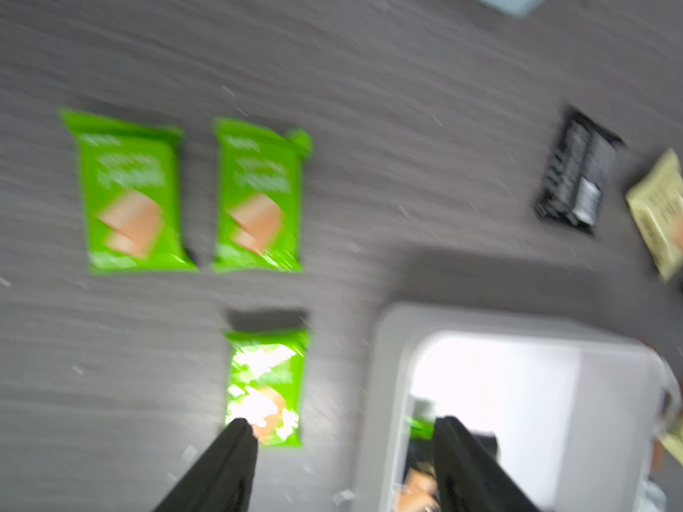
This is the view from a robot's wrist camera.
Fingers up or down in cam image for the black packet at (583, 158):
up
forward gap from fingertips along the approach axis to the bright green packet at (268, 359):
81 mm
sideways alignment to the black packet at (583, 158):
right 191 mm
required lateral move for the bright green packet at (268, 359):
left
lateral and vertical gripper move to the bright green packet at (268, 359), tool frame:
left 40 mm, then down 44 mm
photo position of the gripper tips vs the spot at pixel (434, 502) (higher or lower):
higher
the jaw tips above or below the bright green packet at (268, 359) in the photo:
below
